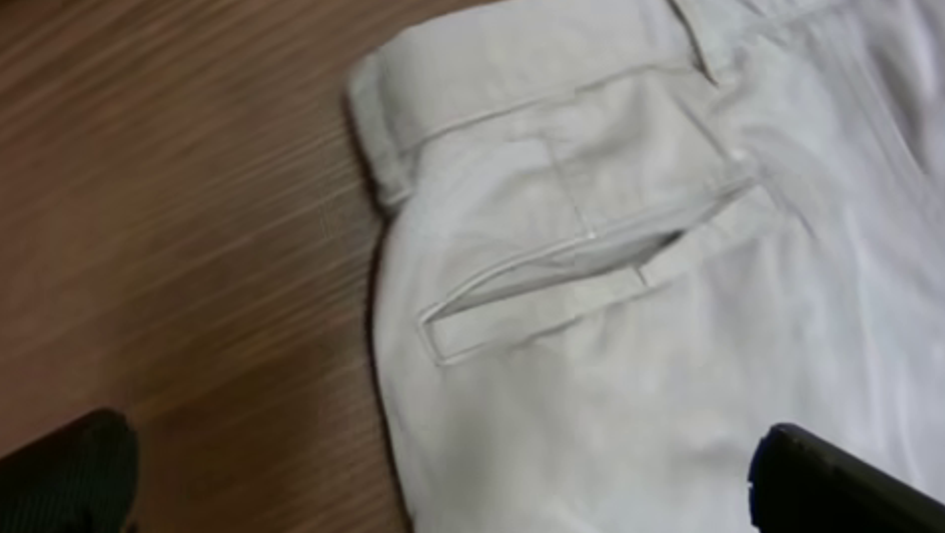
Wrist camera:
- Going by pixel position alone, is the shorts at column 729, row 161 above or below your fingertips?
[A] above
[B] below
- [A]
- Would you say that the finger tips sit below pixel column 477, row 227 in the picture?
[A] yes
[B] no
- [A]
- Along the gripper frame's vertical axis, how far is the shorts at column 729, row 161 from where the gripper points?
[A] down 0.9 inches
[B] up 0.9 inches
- [A]
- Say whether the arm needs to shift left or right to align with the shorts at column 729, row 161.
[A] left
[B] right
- [B]
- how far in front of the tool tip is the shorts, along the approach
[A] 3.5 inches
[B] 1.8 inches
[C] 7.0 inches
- [C]
